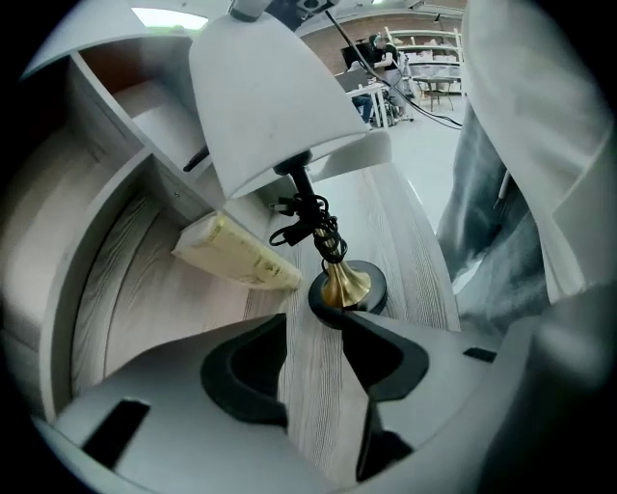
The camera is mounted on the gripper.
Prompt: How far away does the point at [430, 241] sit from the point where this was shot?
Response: ~25.7 centimetres

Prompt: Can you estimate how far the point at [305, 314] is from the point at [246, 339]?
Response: ~25.5 centimetres

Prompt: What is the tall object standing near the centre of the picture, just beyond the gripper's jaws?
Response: a table lamp

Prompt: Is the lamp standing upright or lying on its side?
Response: The lamp is standing upright.

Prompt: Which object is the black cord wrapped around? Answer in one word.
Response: lamp

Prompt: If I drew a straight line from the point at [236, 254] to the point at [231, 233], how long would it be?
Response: ~3.4 centimetres

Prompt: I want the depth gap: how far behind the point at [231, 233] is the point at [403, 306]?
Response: ~4.3 centimetres

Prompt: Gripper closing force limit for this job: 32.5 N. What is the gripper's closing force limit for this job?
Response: 32.5 N

